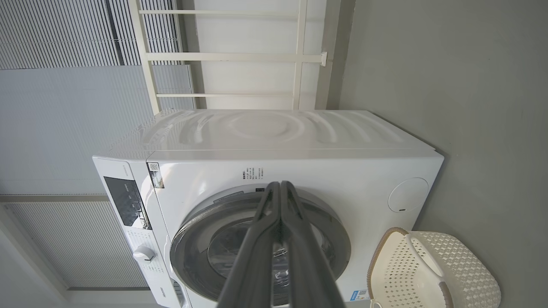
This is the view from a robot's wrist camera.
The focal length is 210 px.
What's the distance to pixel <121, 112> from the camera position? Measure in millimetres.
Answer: Around 1157mm.
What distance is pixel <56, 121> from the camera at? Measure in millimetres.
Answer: Around 1154mm.
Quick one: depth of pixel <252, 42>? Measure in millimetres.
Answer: Around 1057mm.
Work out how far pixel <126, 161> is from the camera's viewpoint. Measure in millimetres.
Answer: Around 396mm.
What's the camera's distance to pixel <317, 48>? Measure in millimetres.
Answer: Around 1122mm.
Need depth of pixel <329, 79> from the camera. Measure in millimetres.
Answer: Around 1077mm.
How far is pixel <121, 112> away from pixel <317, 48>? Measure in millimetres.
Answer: Around 1140mm.
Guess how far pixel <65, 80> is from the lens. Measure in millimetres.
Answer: Around 1072mm.
